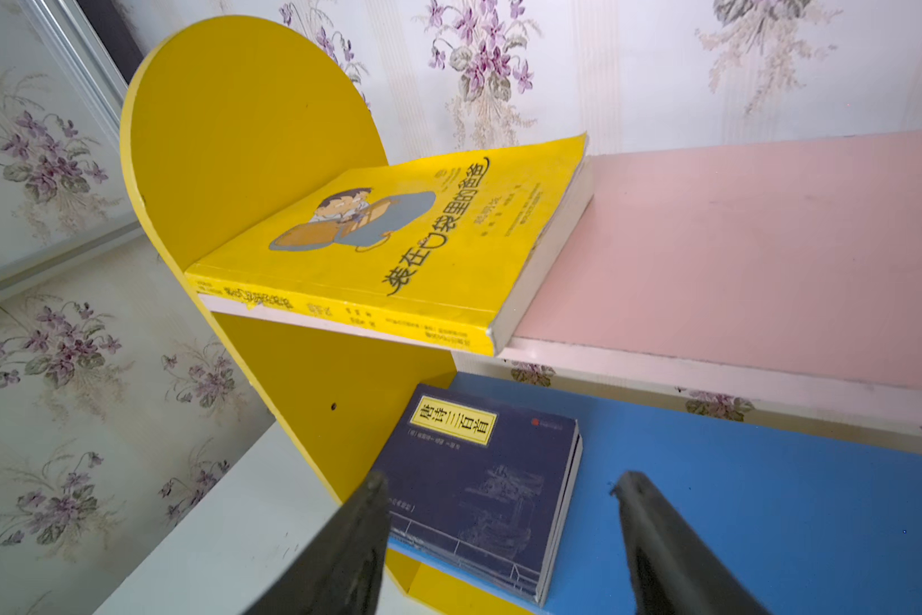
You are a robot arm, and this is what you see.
Where would you grab the blue board located at (843, 526), its left or right side, to pull it in toward the middle of the image?
A. left B. right
Answer:
A
Which way should I slide the crop box to centre the blue board located at (843, 526), left or right?
A. right B. left
Answer:
A
